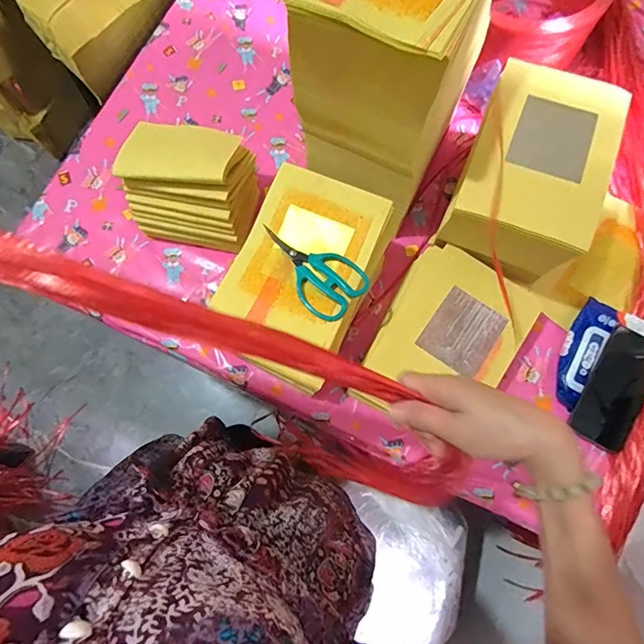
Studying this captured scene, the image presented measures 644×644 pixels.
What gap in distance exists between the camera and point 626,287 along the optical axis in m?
0.67

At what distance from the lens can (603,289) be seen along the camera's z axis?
68.2 centimetres

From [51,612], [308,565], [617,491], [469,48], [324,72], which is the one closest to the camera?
[51,612]

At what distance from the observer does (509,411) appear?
31.8cm

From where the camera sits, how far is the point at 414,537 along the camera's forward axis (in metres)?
0.80

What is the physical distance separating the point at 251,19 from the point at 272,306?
0.58 meters

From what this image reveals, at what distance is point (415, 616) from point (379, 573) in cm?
8.7

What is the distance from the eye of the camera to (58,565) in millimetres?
231

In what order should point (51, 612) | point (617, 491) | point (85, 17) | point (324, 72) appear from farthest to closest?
point (85, 17) → point (617, 491) → point (324, 72) → point (51, 612)

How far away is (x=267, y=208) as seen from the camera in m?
0.58

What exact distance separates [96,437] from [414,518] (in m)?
0.99

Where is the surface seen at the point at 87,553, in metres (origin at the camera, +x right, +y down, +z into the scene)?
(-0.130, 0.129, 0.248)

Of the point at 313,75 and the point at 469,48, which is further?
the point at 469,48

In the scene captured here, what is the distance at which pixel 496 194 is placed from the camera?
1.735ft

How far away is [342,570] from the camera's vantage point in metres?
0.45

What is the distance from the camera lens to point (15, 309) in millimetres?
1417

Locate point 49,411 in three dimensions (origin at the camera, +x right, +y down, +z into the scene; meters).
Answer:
(-0.835, 0.273, 1.363)

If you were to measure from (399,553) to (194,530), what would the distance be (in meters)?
0.57

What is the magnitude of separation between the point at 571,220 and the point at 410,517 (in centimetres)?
56.9

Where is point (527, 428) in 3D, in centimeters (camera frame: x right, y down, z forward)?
(14.3, 7.4, 31.0)

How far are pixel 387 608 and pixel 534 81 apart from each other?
2.746 feet

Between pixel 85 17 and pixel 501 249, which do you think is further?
pixel 85 17

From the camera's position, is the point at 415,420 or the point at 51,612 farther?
the point at 415,420
